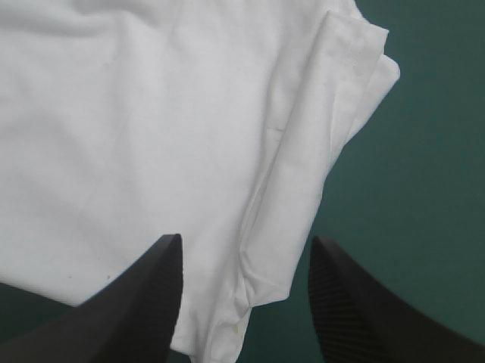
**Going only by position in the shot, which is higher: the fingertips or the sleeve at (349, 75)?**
The sleeve at (349, 75).

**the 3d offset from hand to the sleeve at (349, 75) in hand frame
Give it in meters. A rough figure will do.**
0.07 to the right, 0.04 up and 0.17 forward

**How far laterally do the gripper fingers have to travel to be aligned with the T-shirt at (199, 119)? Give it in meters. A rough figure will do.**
0.03 to the left

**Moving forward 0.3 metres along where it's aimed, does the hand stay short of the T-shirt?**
Nope.

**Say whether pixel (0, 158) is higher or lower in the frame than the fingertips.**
Higher.

